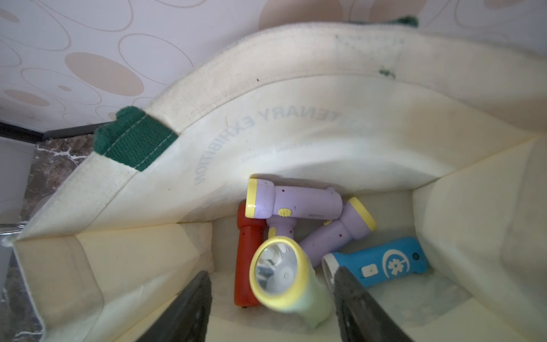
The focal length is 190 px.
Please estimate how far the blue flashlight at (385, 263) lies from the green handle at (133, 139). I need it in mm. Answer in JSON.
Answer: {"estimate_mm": 269}
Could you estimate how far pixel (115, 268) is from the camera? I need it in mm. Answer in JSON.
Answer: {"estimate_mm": 146}
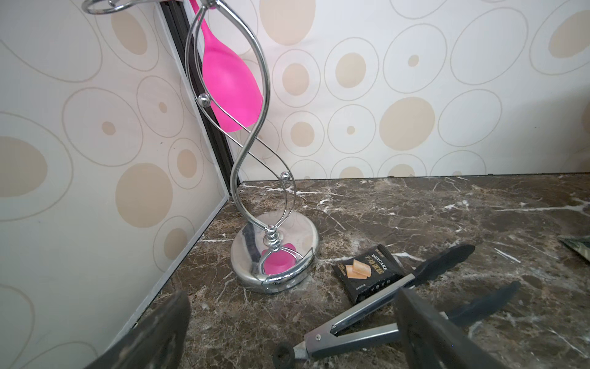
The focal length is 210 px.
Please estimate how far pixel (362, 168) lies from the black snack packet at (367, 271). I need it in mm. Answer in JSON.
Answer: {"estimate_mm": 282}
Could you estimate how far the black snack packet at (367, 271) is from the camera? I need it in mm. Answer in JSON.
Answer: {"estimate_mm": 265}
